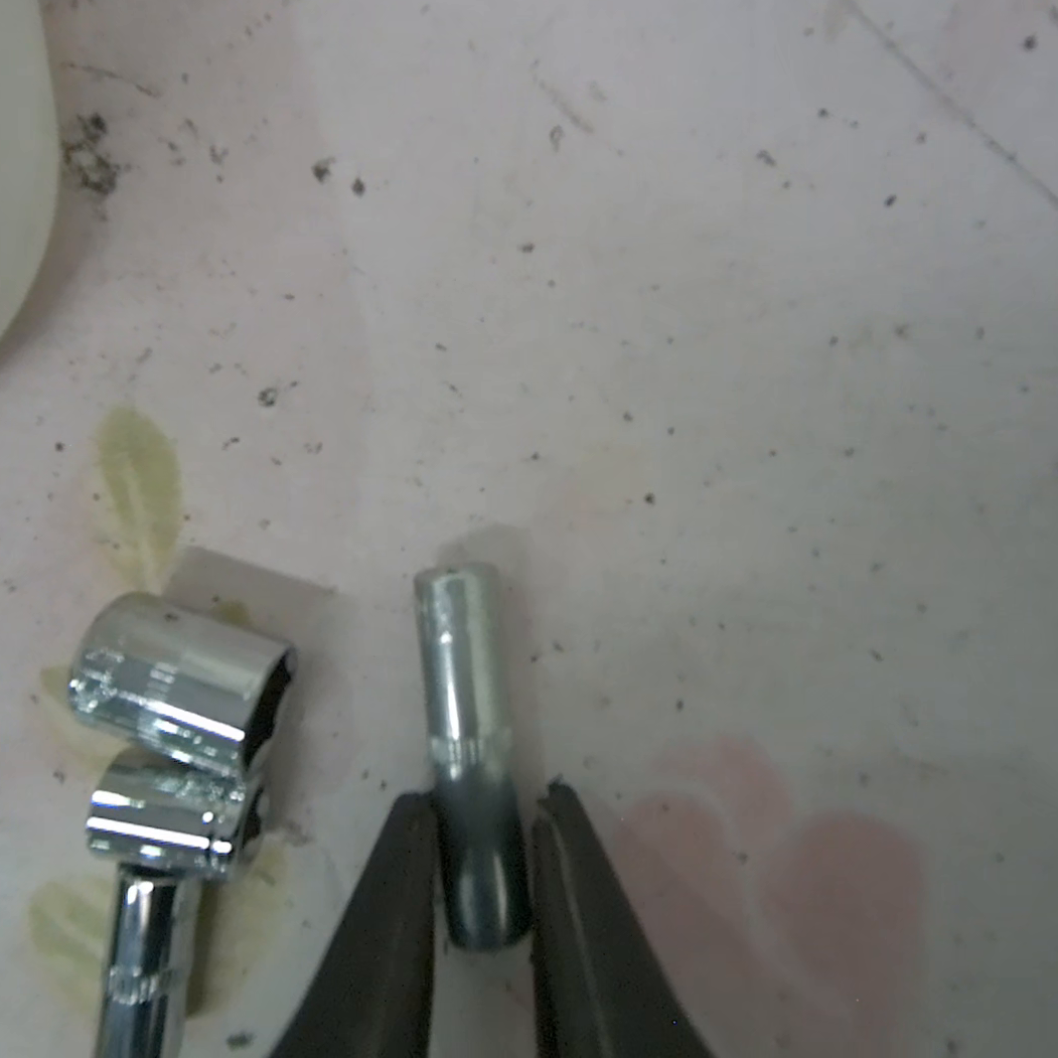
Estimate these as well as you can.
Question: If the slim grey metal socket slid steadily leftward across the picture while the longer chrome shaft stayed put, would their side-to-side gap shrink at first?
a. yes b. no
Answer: a

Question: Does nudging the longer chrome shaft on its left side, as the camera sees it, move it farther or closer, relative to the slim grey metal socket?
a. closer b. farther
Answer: a

